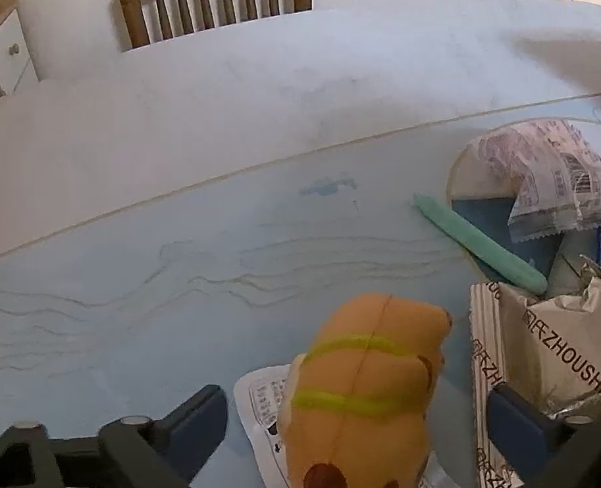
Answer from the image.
1. distance camera pixel (x=87, y=16)
The depth is 100 cm.
2. In the actual world, pixel (x=175, y=20) is how far from pixel (x=87, y=16)?
Best guess: 22 cm.
3. Tell me the distance from the viewpoint to pixel (x=567, y=469).
It's roughly 7 cm from the lens.
4. What is the depth value of pixel (x=352, y=471)?
It's roughly 12 cm from the lens.
5. Out of pixel (x=175, y=20) and pixel (x=506, y=427), which one is the farther away?
Pixel (x=175, y=20) sits farther back.
6. what is distance of pixel (x=191, y=442) to the camera
The depth is 11 cm.
7. Pixel (x=567, y=469) is how far from pixel (x=506, y=427)?
roughly 4 cm
8. Estimate the distance from the camera to pixel (x=358, y=351).
Close to 15 cm.
